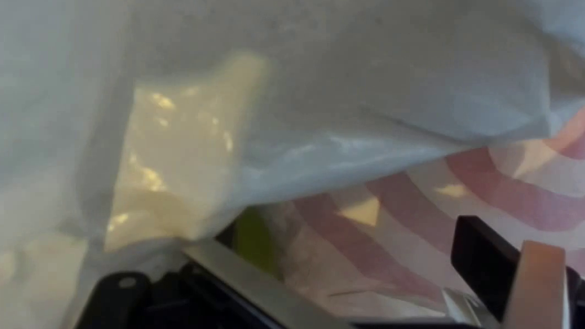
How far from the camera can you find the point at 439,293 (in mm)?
244

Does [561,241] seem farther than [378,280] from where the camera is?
No

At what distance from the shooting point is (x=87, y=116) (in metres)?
0.167

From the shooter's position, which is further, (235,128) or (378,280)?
(378,280)

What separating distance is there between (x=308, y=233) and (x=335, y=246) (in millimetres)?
18

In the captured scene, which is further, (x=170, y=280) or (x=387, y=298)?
(x=387, y=298)

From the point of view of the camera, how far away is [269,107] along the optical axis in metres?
0.169

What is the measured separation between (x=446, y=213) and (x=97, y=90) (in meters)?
0.178

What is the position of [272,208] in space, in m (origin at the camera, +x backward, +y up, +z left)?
(-0.233, -0.025, 0.011)

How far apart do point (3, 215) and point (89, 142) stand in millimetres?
48

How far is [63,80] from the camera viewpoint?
0.165 m

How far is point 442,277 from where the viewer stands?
23.6cm

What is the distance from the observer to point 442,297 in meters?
0.246

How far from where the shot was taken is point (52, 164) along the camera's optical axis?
0.167 meters

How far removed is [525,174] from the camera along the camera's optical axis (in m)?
0.194

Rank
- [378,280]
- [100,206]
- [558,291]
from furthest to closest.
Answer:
[378,280], [100,206], [558,291]

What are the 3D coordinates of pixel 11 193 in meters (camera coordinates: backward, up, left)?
(-0.165, -0.012, 0.119)

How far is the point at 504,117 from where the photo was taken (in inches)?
6.58

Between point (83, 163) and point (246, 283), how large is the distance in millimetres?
109

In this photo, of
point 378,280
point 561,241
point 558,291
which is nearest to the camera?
point 558,291

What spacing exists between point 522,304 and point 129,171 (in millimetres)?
144

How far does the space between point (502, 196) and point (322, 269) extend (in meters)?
0.111

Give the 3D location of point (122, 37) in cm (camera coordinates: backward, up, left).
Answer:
(-16.5, 5.3, 7.0)
